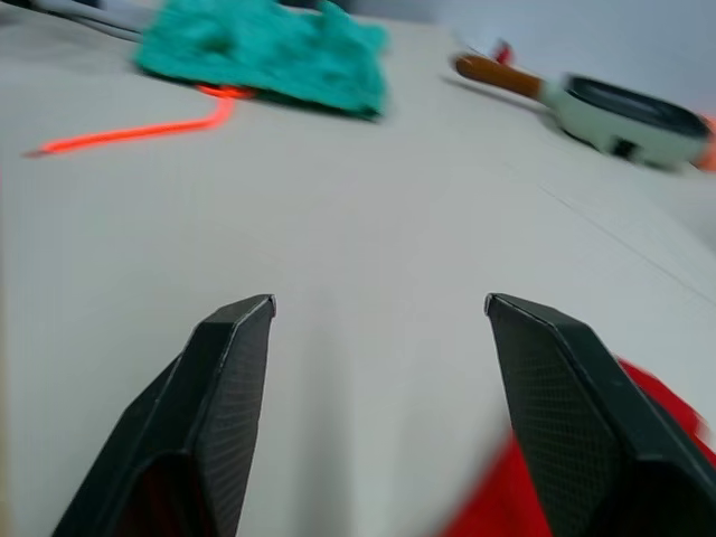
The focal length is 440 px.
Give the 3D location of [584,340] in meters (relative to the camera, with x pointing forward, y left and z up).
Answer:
(0.069, -0.036, -0.012)

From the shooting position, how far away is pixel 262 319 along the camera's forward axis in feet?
0.30

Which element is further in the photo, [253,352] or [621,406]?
[253,352]

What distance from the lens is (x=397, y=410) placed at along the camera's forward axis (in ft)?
0.59

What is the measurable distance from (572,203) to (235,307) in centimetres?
37.3

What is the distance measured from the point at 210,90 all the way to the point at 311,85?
3.57 inches

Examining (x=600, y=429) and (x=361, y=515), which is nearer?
(x=600, y=429)

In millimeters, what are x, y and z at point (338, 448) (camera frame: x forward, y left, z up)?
(165, 8, -69)

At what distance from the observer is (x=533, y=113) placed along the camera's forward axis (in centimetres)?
60.0

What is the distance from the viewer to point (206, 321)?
0.08 meters

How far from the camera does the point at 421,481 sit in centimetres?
16.0

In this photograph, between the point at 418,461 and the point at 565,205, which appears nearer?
the point at 418,461

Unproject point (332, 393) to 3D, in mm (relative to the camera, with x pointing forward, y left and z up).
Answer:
(183, 11, -53)

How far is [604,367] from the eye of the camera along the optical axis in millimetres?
64

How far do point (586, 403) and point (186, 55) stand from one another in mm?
438

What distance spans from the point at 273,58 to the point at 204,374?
429 millimetres

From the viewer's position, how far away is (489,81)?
58.3 cm

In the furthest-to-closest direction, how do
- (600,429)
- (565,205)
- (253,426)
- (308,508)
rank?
1. (565,205)
2. (308,508)
3. (253,426)
4. (600,429)

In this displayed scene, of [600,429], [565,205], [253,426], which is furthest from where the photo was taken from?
[565,205]

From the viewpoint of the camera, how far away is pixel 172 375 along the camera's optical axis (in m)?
0.07

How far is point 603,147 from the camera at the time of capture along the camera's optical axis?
525 mm

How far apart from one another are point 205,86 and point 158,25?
0.237 ft
